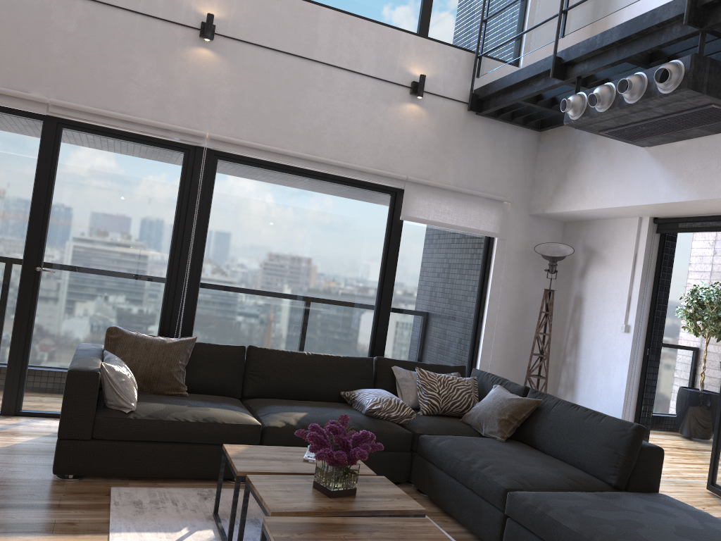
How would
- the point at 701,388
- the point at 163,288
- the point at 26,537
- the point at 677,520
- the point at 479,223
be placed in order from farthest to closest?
the point at 701,388 > the point at 479,223 > the point at 163,288 > the point at 677,520 > the point at 26,537

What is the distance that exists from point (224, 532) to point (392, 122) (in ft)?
11.2

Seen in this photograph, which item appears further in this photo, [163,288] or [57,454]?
[163,288]

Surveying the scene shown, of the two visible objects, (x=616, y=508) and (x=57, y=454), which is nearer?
(x=616, y=508)

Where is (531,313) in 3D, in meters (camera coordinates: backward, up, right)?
(-5.66, -0.30, 1.55)

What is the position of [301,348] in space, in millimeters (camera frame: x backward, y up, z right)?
(-4979, -544, -469)

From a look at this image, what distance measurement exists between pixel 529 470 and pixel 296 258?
8.05ft

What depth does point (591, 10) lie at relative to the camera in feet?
13.2

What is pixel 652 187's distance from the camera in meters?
4.32

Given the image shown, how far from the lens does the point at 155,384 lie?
150 inches

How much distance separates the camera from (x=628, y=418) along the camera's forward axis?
484 centimetres

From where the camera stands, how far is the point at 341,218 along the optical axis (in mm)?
5051

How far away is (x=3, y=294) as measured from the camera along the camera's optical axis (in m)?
4.19

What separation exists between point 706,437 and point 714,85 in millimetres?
5250

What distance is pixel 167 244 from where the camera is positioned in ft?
15.0

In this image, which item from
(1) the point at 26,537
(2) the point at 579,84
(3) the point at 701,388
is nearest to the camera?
(1) the point at 26,537

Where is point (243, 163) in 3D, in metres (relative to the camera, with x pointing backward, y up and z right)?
(-4.73, 0.89, -0.88)

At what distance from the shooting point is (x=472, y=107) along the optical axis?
5273 millimetres

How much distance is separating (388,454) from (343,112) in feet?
8.67

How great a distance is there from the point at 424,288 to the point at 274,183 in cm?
156

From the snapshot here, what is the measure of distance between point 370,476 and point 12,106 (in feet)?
10.9

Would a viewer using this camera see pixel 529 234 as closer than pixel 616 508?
No

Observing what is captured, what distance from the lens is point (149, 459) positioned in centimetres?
334
